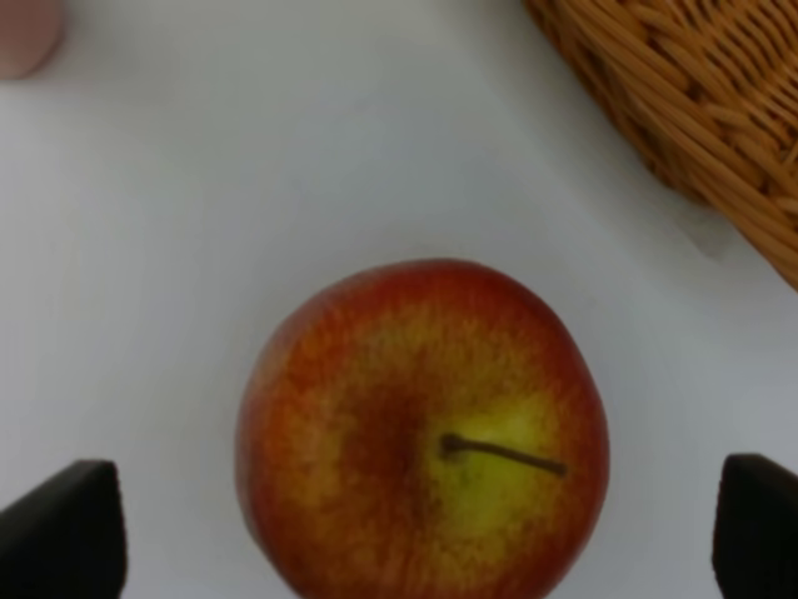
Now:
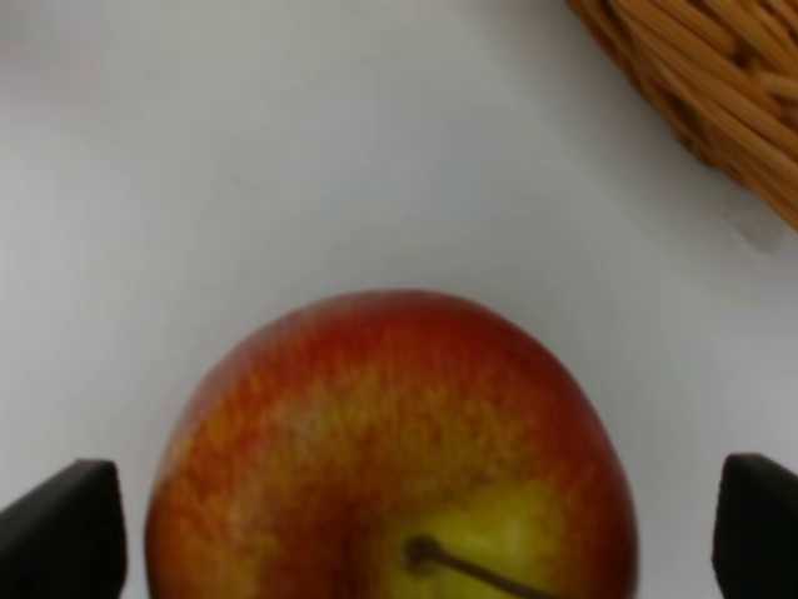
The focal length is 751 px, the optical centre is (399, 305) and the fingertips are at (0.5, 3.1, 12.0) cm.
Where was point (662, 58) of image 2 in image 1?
[634, 90]
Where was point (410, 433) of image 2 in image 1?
[451, 351]
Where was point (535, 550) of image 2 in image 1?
[536, 442]
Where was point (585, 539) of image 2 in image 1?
[572, 436]
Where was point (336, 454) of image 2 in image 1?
[398, 363]
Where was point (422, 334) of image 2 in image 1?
[461, 284]
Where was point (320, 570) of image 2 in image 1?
[385, 444]
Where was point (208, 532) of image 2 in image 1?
[306, 413]
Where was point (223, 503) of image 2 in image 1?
[317, 394]
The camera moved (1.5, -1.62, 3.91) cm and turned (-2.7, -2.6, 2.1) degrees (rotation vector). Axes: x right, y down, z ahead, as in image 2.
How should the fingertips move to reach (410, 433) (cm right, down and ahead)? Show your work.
Same point in image 1: (451, 351)
Lens distortion: small
Without the rotation = (451, 351) rotated by (2.7, 2.6, -2.1) degrees = (486, 313)
Disparity in y = 313 - 433 = -120 px
Pixels from centre = 313 - 305 = 8 px
Depth = (focal length * move down - pixels from centre * move ahead) / disparity = (751 * (-1.62) - 8 * 3.91) / (-120) = (-1216.62 - 31.28) / (-120) = -1247.9 / (-120) = 10.4 cm
Right of the camera = (x - centre x) * depth / focal length = (410 - 399) * 10.4 / 751 = 0.2 cm
Down from the camera = (y - centre y) * depth / focal length = (433 - 305) * 10.4 / 751 = 1.8 cm
Offset = (right, down, depth) - fingertips = (0.2, 1.8, 10.4) - (0.5, 3.1, 12.0) = (-0.3, -1.3, -1.6) cm
Between the fingers? no
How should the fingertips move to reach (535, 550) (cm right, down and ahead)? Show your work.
Same point in image 1: (536, 442)
Lens distortion: small
Without the rotation = (536, 442) rotated by (2.7, 2.6, -2.1) degrees = (575, 401)
Disparity in y = 401 - 550 = -149 px
Pixels from centre = 401 - 305 = 96 px
Depth = (focal length * move down - pixels from centre * move ahead) / disparity = (751 * (-1.62) - 96 * 3.91) / (-149) = (-1216.62 - 375.36) / (-149) = -1591.98 / (-149) = 10.7 cm
Right of the camera = (x - centre x) * depth / focal length = (535 - 399) * 10.7 / 751 = 1.9 cm
Down from the camera = (y - centre y) * depth / focal length = (550 - 305) * 10.7 / 751 = 3.5 cm
Offset = (right, down, depth) - fingertips = (1.9, 3.5, 10.7) - (0.5, 3.1, 12.0) = (1.4, 0.4, -1.3) cm
Between the fingers? yes
